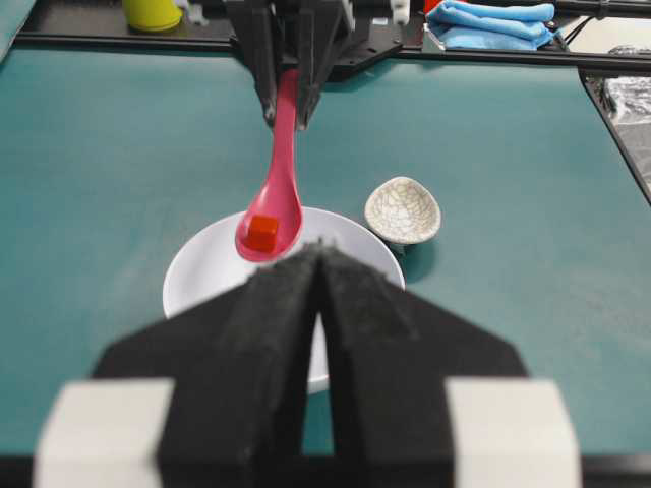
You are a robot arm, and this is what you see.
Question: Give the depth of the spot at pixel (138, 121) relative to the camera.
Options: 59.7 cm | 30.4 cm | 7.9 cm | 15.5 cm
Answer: 59.7 cm

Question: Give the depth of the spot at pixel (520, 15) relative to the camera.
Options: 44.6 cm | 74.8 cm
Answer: 74.8 cm

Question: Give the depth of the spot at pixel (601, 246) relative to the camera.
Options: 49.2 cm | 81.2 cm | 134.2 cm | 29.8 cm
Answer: 49.2 cm

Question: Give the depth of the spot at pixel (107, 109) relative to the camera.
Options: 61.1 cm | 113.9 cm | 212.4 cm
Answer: 61.1 cm

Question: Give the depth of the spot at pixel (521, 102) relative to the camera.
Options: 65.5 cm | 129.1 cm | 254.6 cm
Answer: 65.5 cm

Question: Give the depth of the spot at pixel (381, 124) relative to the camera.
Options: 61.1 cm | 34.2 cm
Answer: 61.1 cm

